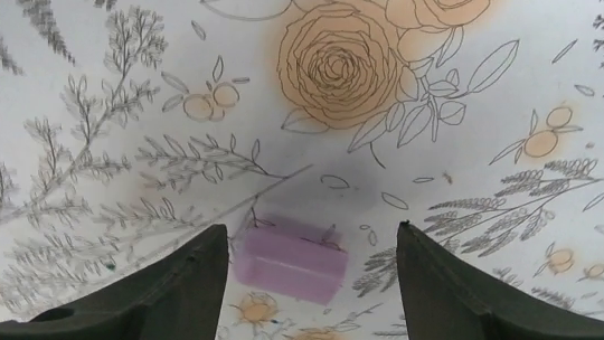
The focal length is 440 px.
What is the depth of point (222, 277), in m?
0.141
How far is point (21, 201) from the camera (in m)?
0.163
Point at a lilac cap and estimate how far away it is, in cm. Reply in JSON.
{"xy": [277, 263], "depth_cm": 16.1}
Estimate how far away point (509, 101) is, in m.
0.146
